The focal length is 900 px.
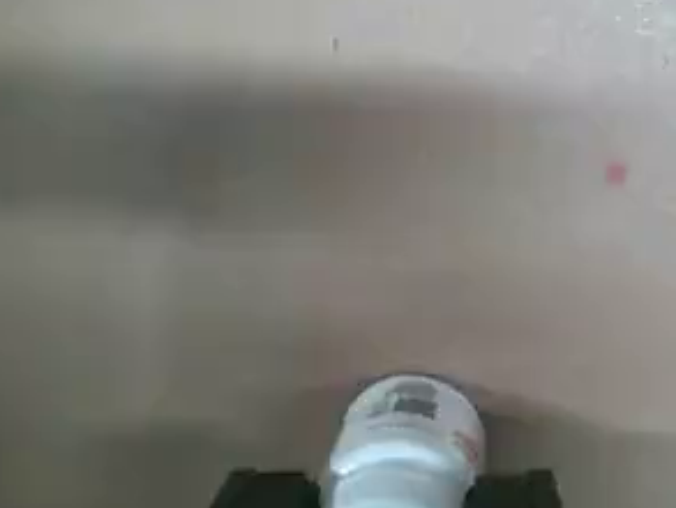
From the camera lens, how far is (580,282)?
191mm

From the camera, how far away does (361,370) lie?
0.670 ft

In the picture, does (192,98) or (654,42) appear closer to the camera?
(654,42)

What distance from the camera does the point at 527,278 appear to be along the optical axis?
19.3 cm

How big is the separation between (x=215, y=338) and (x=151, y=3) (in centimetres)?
7.5

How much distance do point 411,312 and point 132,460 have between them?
7.6cm

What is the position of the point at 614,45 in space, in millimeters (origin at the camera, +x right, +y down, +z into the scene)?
(58, -44, 180)

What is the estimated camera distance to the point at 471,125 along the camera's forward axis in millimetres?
189

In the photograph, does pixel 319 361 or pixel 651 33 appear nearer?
pixel 651 33

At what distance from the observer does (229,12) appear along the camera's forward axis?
193 millimetres

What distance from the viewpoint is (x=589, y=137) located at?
0.184 metres

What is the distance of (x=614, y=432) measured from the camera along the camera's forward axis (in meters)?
0.196

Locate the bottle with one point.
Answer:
[391,481]

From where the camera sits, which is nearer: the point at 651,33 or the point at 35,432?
the point at 651,33

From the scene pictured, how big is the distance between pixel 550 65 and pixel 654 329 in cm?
6.2

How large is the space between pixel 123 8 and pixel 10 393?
0.309 feet

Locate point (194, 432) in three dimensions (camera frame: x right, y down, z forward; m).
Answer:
(-0.033, 0.042, 0.215)

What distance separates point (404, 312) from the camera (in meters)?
0.200
